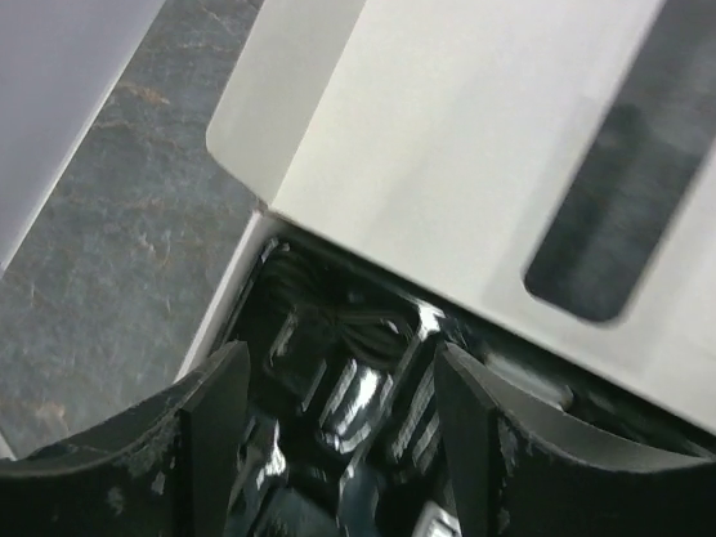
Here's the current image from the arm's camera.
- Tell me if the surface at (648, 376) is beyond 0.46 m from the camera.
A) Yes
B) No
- B
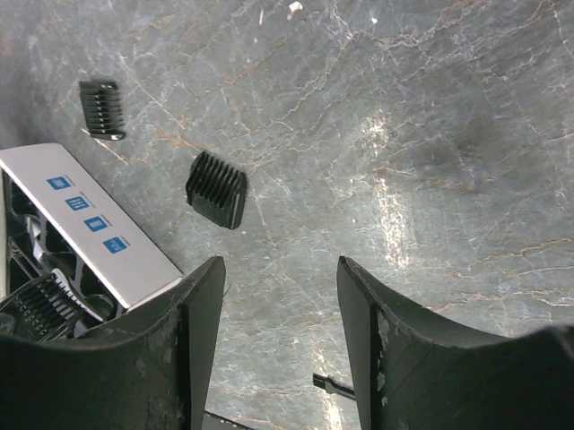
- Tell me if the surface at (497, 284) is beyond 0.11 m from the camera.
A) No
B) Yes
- B
